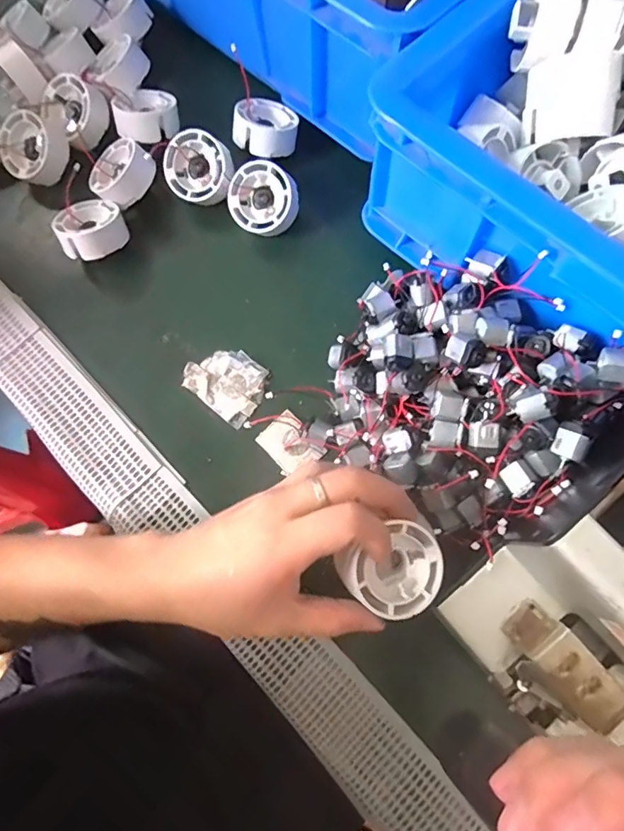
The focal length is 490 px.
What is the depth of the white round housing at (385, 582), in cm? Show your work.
Endpoints: (353, 598), (438, 543)
Actual size ≈ 6.0 cm
Size in the image = √((438 − 353)² + (598 − 543)²) = 101 px
Depth = focal length × actual size ÷ size in the image = 490 × 6.0 ÷ 101 = 29.1 cm
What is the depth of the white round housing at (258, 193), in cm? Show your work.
Endpoints: (262, 159), (262, 237)
Actual size ≈ 6.5 cm
Size in the image = 237 − 159 = 78 px
Depth = focal length × actual size ÷ size in the image = 490 × 6.5 ÷ 78 = 40.8 cm
